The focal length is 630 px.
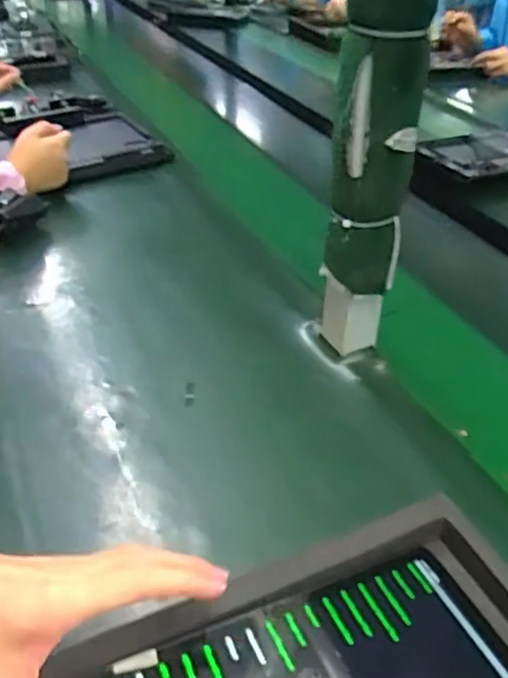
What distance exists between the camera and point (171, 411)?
575 millimetres

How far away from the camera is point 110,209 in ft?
2.938

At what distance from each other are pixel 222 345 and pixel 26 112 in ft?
2.246

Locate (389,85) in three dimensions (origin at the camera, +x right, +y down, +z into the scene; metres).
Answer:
(0.101, -0.187, 0.468)

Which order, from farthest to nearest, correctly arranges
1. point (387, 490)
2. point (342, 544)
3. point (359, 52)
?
1. point (387, 490)
2. point (359, 52)
3. point (342, 544)

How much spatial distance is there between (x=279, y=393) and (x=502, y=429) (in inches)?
8.32

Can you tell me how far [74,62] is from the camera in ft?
4.802

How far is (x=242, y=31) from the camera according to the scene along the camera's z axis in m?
1.897

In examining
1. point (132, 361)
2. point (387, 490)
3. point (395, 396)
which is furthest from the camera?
point (132, 361)

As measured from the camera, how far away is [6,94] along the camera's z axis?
1.145 m

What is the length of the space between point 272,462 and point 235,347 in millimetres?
158

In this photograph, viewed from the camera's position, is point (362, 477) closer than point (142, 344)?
Yes

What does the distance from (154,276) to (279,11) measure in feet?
5.454

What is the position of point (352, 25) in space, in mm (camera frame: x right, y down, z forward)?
(71, -224, 455)

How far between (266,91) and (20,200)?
2.477ft

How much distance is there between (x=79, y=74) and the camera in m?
1.419

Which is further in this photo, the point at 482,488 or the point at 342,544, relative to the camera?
the point at 482,488

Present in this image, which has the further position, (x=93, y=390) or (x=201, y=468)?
(x=93, y=390)

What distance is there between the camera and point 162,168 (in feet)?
3.331

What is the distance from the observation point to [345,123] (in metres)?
0.487

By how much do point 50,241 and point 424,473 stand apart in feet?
1.853

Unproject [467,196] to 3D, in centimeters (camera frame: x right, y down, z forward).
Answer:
(33.5, -22.2, 97.9)

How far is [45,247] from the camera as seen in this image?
0.817 meters
